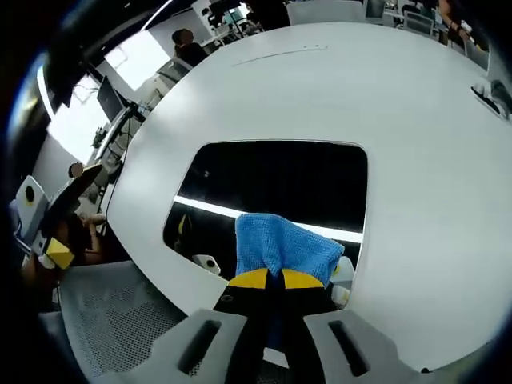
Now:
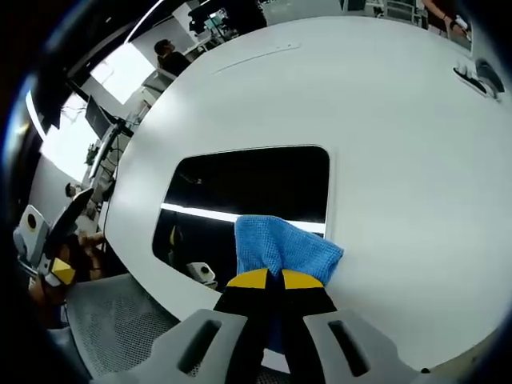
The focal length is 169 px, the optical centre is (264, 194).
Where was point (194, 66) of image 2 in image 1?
[213, 58]
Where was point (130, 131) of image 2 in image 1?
[141, 116]
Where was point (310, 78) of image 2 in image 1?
[334, 80]
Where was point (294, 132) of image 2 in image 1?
[320, 129]
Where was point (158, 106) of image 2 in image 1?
[173, 94]
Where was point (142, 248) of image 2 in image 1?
[147, 234]
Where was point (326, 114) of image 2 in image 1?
[351, 115]
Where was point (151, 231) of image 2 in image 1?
[159, 218]
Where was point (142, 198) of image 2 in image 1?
[151, 184]
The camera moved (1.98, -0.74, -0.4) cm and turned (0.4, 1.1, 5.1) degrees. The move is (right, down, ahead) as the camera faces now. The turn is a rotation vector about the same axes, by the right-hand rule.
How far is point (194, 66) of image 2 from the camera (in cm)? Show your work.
Same point in image 1: (213, 58)
Lens distortion: too large to triangulate
Estimated depth ≈ 64.2 cm
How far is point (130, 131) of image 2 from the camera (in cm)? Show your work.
Same point in image 1: (141, 116)
Lens distortion: too large to triangulate
Estimated depth ≈ 69.6 cm
